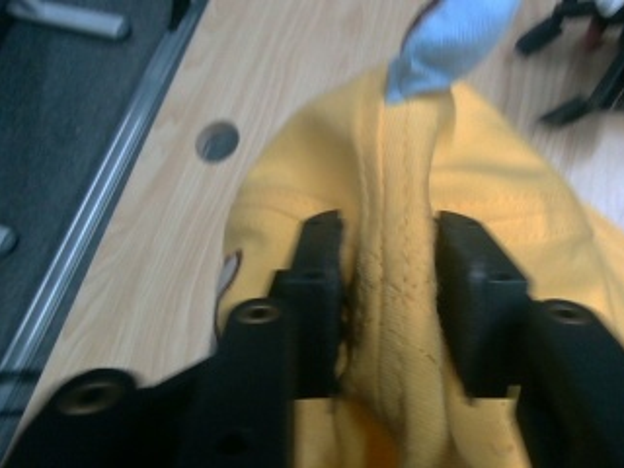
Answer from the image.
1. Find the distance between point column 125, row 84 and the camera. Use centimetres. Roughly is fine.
136 cm
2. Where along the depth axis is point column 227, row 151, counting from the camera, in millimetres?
452 mm
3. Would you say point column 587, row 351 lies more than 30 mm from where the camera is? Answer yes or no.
yes
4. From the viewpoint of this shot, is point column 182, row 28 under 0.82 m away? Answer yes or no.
no
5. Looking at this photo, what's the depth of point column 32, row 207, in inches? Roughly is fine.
52 in
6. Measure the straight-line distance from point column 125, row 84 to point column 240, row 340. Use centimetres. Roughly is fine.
149 cm
